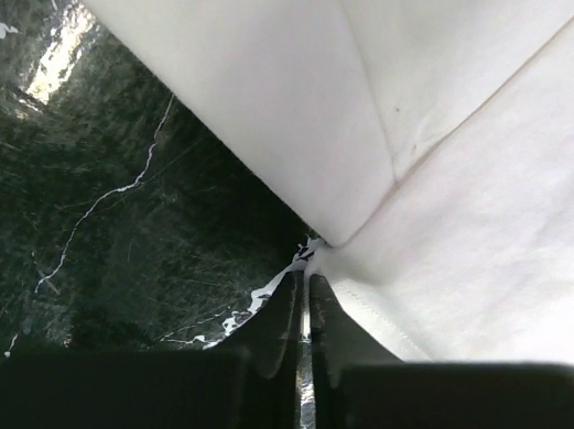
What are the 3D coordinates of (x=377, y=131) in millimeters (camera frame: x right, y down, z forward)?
(25, -23, 117)

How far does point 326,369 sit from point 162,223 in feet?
0.263

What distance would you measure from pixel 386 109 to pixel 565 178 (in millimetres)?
61

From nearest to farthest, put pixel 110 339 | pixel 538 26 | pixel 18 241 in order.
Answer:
pixel 538 26 < pixel 18 241 < pixel 110 339

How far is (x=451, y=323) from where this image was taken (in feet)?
0.485

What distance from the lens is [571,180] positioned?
12.4cm

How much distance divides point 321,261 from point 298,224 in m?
0.016

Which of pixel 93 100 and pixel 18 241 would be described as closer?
pixel 93 100

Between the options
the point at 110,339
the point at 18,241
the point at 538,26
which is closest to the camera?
the point at 538,26

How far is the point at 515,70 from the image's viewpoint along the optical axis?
0.111m

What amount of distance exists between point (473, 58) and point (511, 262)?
2.70 inches

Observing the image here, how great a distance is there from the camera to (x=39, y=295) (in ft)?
0.472

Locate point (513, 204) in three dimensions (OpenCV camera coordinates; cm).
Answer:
(7.0, -0.3, 12.7)

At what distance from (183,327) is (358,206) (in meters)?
0.079

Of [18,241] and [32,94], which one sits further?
[18,241]

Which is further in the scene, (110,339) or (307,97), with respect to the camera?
(110,339)

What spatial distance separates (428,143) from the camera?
0.393 ft

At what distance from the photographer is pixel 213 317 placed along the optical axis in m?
0.157

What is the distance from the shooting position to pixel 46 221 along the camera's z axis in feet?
0.423

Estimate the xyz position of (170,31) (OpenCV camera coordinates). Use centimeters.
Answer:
(-2.7, -4.2, 10.2)

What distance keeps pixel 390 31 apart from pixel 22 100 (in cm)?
9.2

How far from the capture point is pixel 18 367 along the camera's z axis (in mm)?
35

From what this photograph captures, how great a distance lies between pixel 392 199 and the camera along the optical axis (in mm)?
128
